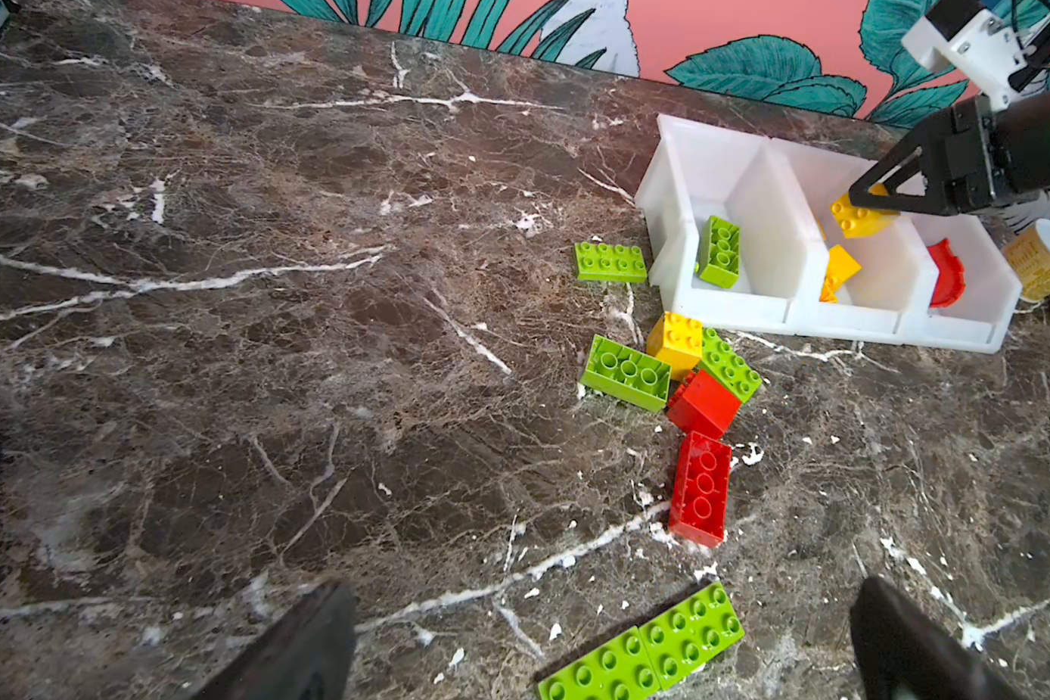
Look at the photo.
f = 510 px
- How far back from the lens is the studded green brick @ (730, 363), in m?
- 0.424m.
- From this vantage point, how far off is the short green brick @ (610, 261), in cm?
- 44.4cm.
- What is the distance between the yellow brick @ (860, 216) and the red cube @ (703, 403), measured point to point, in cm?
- 21.7cm.
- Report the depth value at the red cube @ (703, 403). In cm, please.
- 37.2cm.
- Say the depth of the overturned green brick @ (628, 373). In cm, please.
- 38.6cm.
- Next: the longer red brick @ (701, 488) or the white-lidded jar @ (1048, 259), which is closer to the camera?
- The longer red brick.
